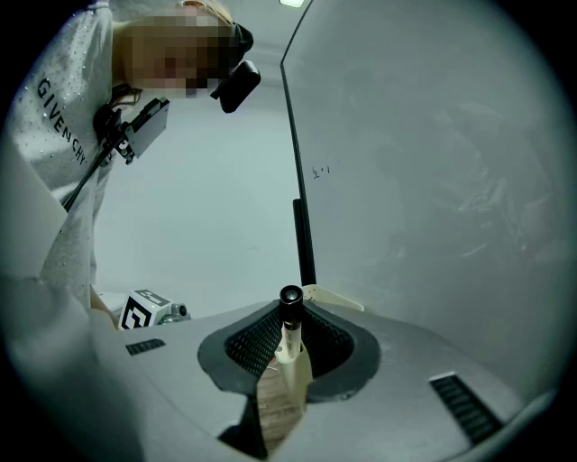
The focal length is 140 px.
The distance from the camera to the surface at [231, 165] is 69.9 centimeters.
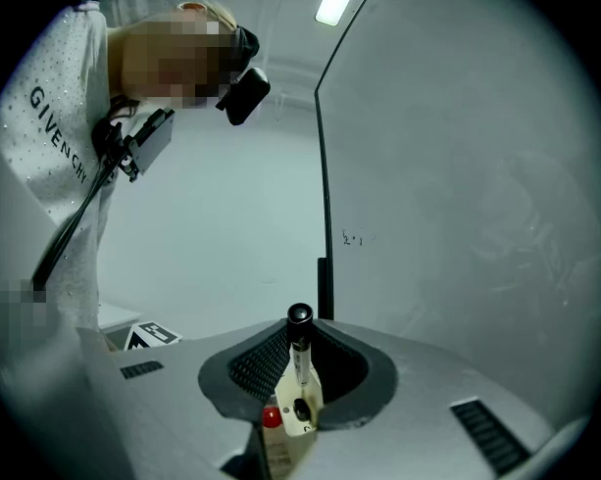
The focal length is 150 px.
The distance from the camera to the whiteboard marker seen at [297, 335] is 9.6 centimeters.
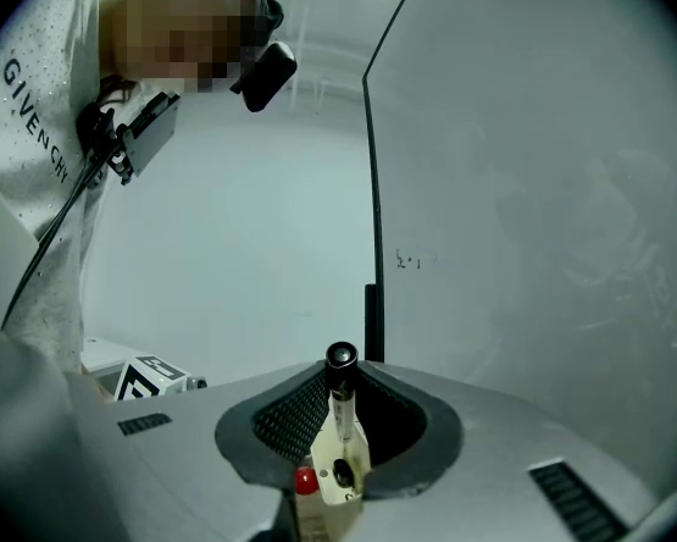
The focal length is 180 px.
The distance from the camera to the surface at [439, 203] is 16.5 centimeters.
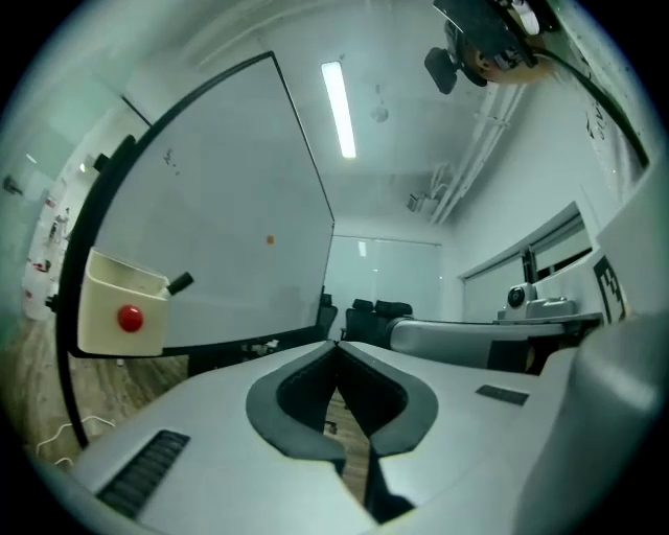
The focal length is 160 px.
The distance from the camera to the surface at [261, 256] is 51.7 centimeters.
